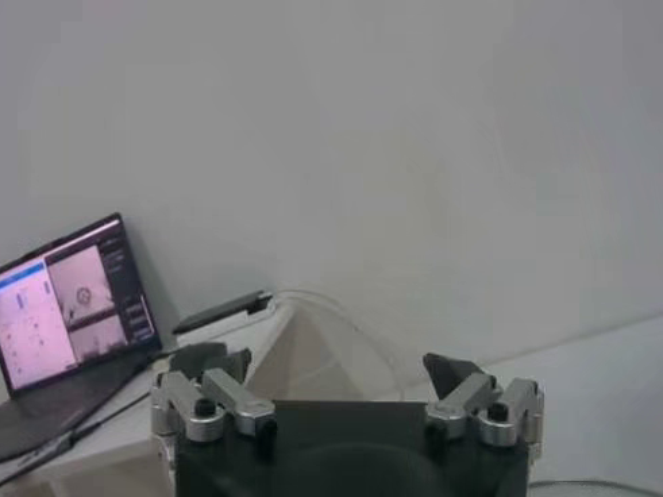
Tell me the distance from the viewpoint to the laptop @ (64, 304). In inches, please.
About 32.2 in.
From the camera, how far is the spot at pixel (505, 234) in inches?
About 26.3 in.
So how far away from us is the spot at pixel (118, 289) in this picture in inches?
About 31.0 in.
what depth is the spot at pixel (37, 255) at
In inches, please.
About 32.8 in.
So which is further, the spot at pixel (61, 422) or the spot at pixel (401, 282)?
The spot at pixel (401, 282).
